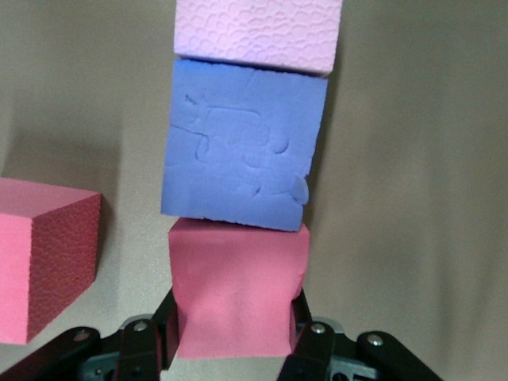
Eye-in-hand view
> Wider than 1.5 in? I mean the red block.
yes
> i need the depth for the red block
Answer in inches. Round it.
5 in
